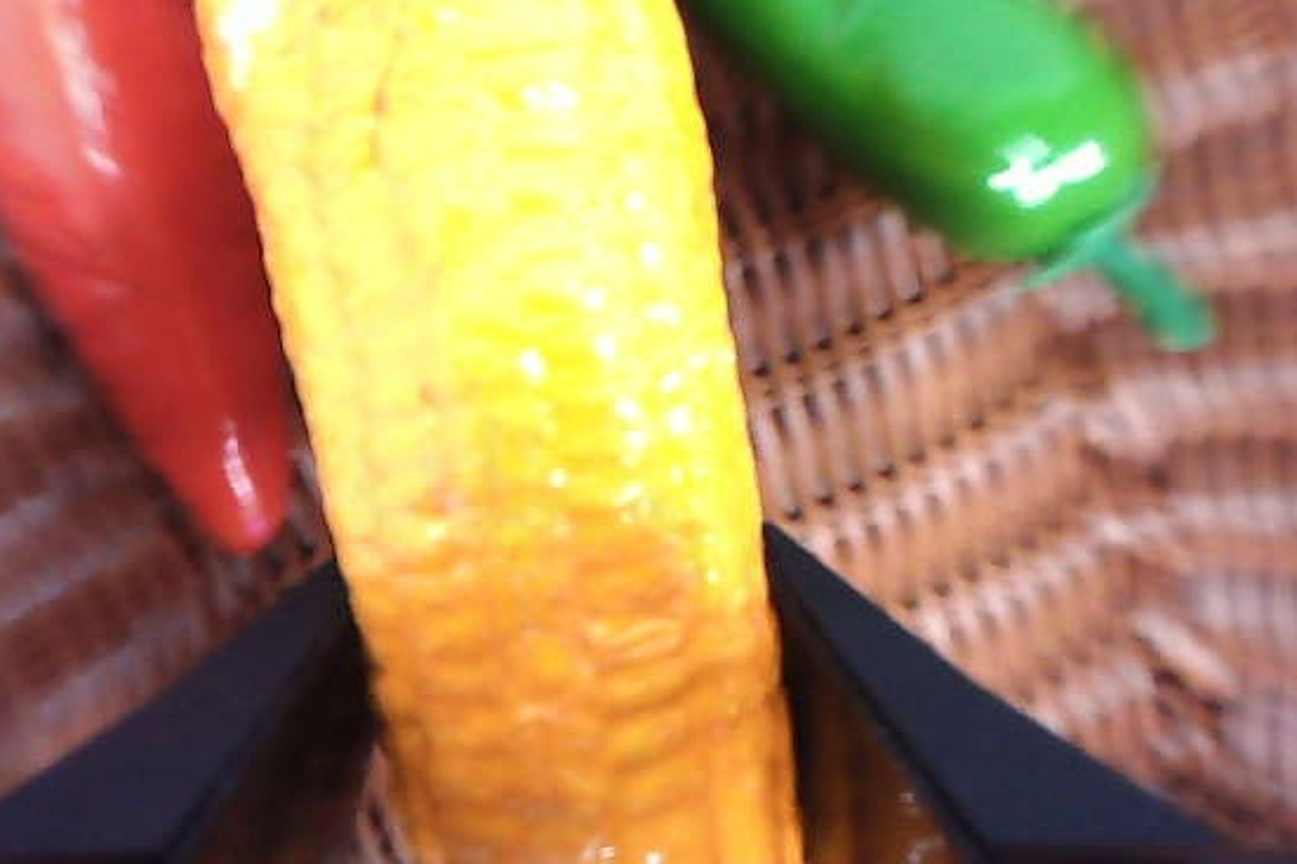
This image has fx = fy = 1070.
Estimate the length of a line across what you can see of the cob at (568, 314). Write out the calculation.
Actual size ≈ 3.7 cm
Opposite edges: (294, 375), (722, 280)
Size in pixels = √((722 − 294)² + (375 − 280)²) = 438 px
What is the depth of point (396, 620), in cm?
8.6
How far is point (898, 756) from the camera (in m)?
0.079
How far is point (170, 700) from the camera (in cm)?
8.5
